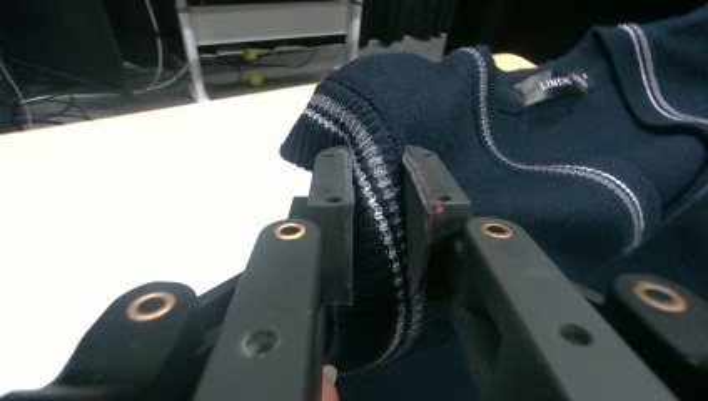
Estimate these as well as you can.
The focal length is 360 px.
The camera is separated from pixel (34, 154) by 321 mm.
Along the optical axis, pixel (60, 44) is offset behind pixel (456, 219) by 1215 mm.
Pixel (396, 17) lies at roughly 2186 mm from the camera.
